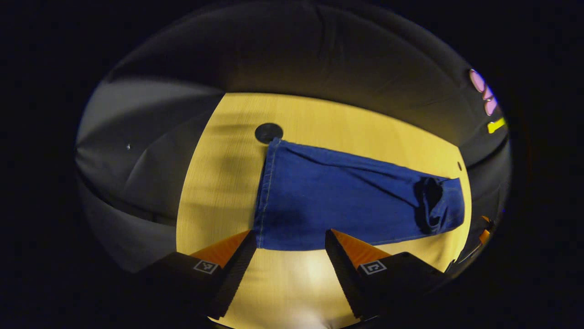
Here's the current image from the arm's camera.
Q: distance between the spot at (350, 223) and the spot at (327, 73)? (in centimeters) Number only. 28.7
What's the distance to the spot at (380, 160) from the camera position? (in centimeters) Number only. 26.3
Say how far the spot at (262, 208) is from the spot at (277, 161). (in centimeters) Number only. 8.7
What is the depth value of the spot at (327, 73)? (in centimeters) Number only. 19.8
